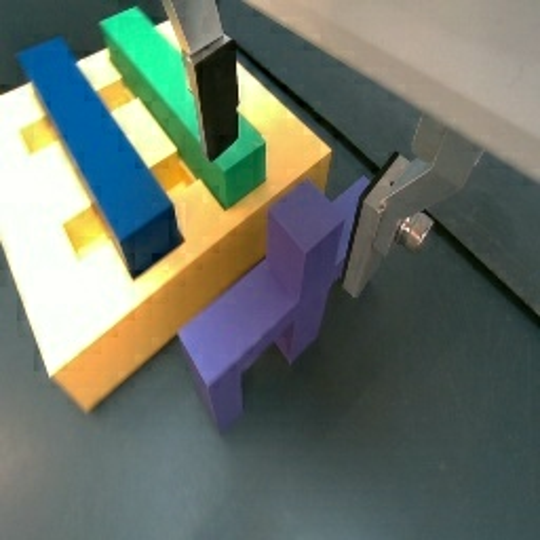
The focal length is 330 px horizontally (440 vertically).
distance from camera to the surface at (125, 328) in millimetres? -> 205 millimeters.
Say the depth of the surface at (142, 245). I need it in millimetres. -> 204 millimeters.
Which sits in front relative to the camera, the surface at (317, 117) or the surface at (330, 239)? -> The surface at (330, 239).
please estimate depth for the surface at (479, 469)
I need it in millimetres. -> 216 millimeters.
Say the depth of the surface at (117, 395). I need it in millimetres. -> 231 millimeters.
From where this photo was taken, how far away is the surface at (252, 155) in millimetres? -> 227 millimeters.
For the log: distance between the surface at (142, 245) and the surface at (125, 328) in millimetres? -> 40 millimeters.
